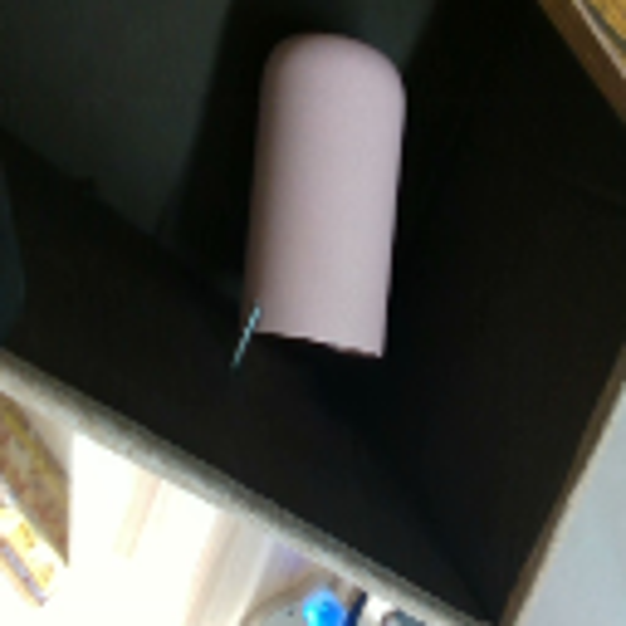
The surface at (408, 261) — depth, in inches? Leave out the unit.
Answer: 14.7
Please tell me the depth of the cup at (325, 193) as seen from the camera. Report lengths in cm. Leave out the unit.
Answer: 28.2
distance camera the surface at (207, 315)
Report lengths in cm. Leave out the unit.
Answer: 31.4
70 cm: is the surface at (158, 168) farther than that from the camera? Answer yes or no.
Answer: no
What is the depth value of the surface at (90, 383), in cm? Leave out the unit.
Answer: 18.9
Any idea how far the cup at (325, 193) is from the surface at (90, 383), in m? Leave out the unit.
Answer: 0.132
